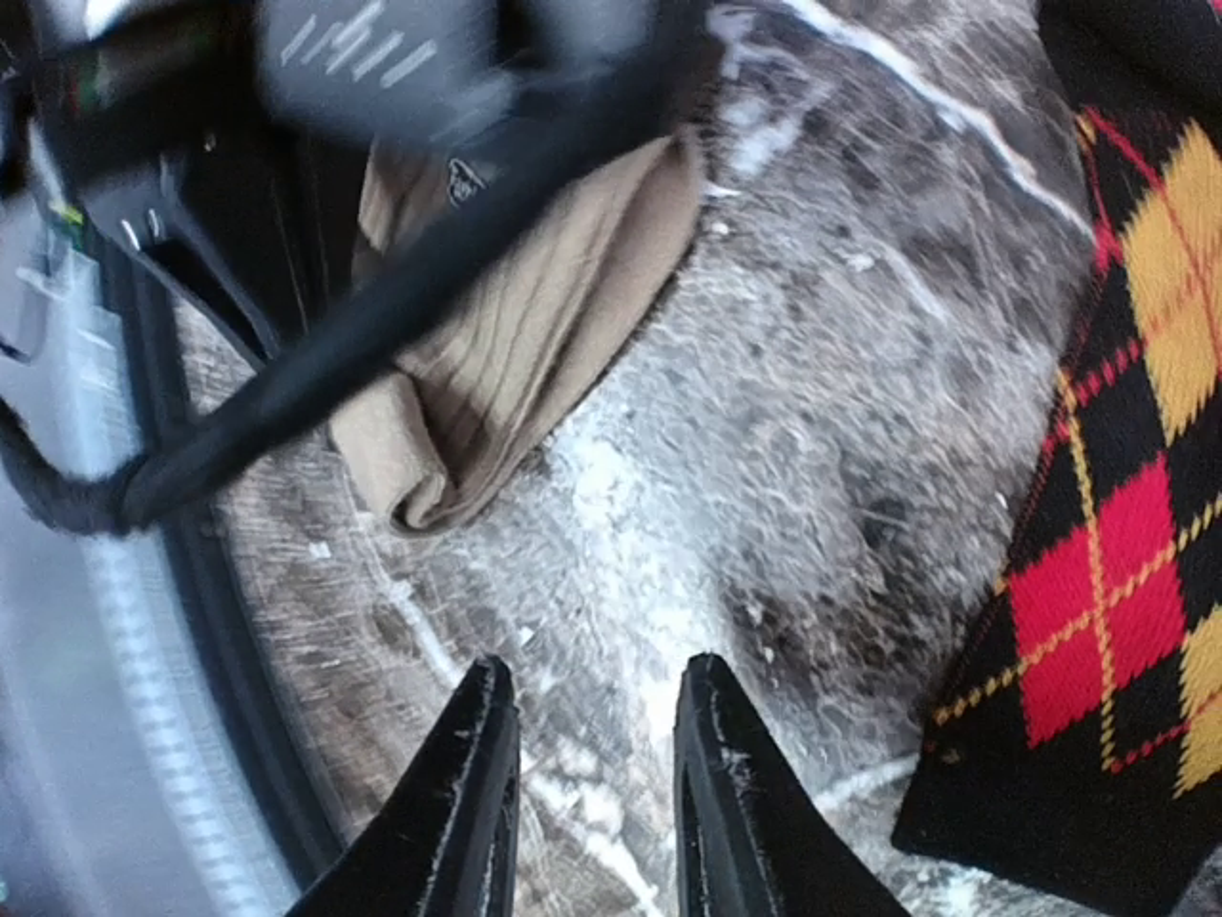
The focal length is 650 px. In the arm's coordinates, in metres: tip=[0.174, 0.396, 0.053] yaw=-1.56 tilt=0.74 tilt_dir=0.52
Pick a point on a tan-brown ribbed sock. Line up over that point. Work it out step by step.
Tan-brown ribbed sock: at (430, 440)
Where the gripper would land: (596, 789)
Offset right in the image ~ -0.067 m
Offset up in the image ~ 0.071 m
Image right, in the arm's axes = (cos(yaw), sin(yaw)) = (cos(-1.56), sin(-1.56)) = (0.011, -1.000)
Image up, in the arm's axes = (-sin(yaw), cos(yaw)) = (1.000, 0.011)
Move = offset right * image right + offset up * image up = -0.067 * (0.011, -1.000) + 0.071 * (1.000, 0.011) = (0.070, 0.068) m
Target = tip + move = (0.174, 0.396) + (0.070, 0.068) = (0.244, 0.464) m
Distance to move = sqrt(0.070**2 + 0.068**2) = 0.098 m
Lined up already (within 0.02 m)? 0.098 >= 0.02, so no
